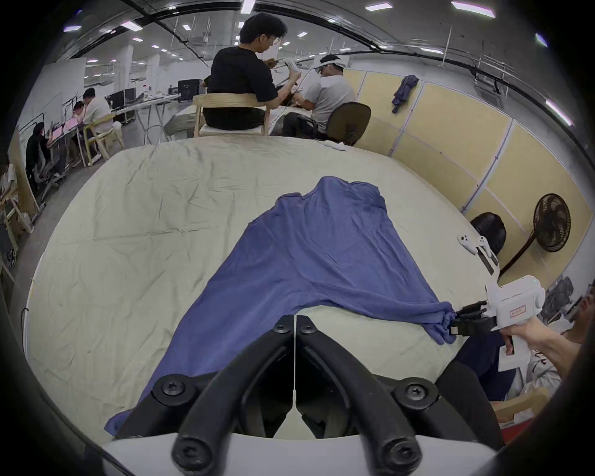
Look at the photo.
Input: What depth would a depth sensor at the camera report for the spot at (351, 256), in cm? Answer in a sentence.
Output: The distance from the camera to the spot at (351, 256) is 36.9 cm.
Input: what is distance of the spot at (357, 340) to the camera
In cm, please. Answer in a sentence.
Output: As far as I can tell, the spot at (357, 340) is 24.6 cm from the camera.
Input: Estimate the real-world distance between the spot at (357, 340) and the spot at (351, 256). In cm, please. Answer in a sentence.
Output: The Euclidean distance from the spot at (357, 340) to the spot at (351, 256) measures 17.7 cm.
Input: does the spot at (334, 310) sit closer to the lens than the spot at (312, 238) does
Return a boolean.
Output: True
